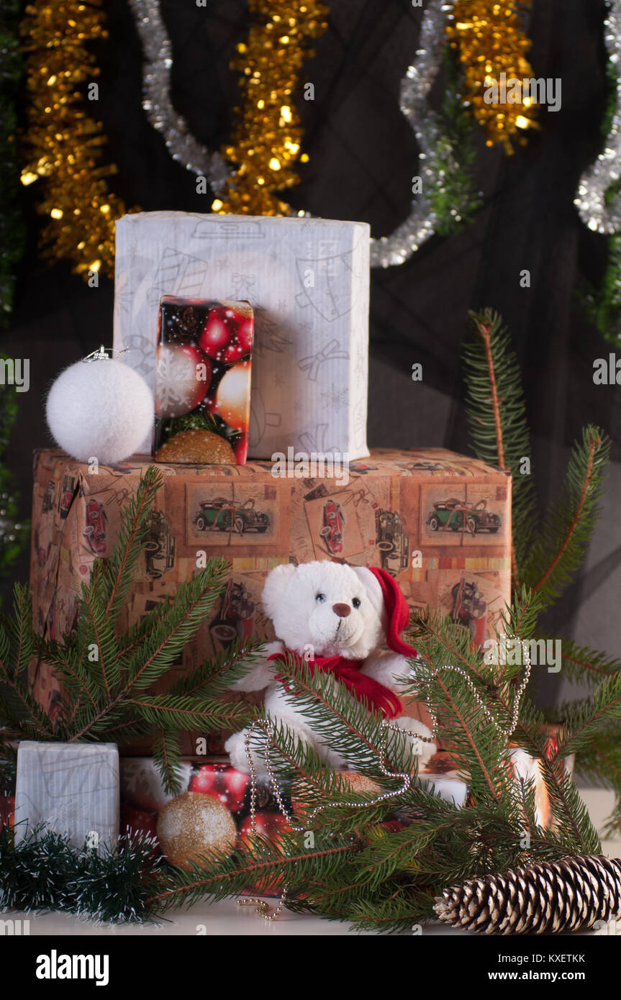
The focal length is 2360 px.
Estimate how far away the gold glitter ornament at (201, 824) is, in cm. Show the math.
Edge pixels: (156, 829), (236, 829)
True size ≈ 6.3 cm
Size in the image = 236 − 156 = 80 px
Depth = focal length × true size ÷ size in the image = 2360 × 6.3 ÷ 80 = 185.8 cm
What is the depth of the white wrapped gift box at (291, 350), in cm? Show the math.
Edge pixels: (113, 335), (368, 335)
True size ≈ 21.4 cm
Size in the image = 368 − 113 = 255 px
Depth = focal length × true size ÷ size in the image = 2360 × 21.4 ÷ 255 = 198.1 cm
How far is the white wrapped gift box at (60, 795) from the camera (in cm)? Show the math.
Edge pixels: (78, 742), (78, 848)
True size ≈ 8.0 cm
Size in the image = 848 − 742 = 106 px
Depth = focal length × true size ÷ size in the image = 2360 × 8.0 ÷ 106 = 178.1 cm
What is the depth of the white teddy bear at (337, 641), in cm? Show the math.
Edge pixels: (329, 560), (329, 765)
True size ≈ 16.0 cm
Size in the image = 765 − 560 = 205 px
Depth = focal length × true size ÷ size in the image = 2360 × 16.0 ÷ 205 = 184.2 cm
